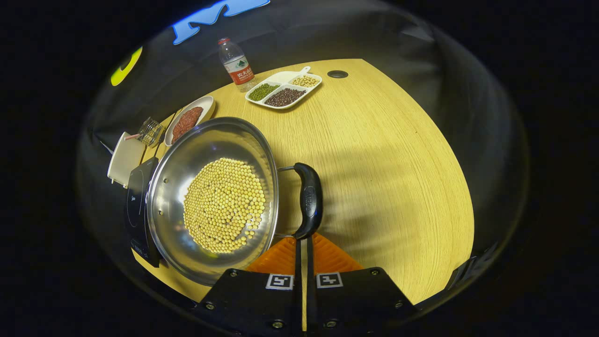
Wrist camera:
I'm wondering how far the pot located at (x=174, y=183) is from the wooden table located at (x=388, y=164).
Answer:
Roughly 38.5 cm.
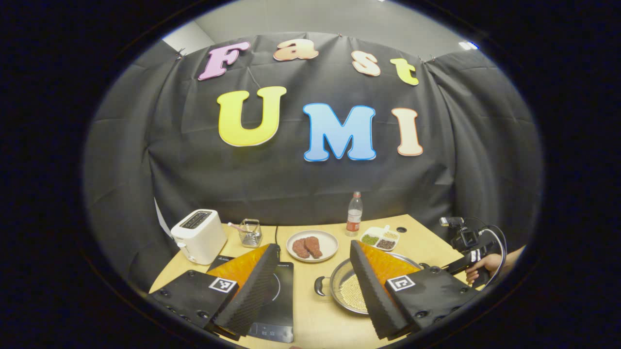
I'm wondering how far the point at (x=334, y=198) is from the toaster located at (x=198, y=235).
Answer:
Roughly 64.6 cm.
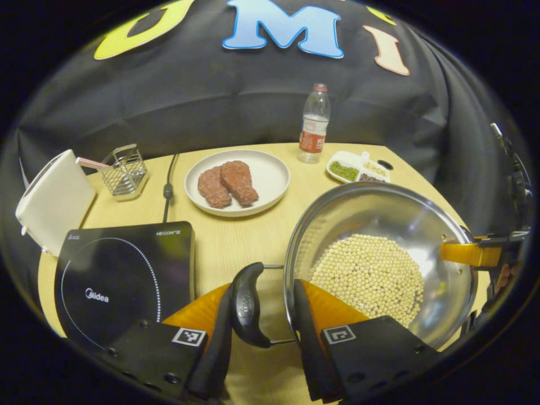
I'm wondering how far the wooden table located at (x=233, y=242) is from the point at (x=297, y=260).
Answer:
Roughly 13.9 cm.
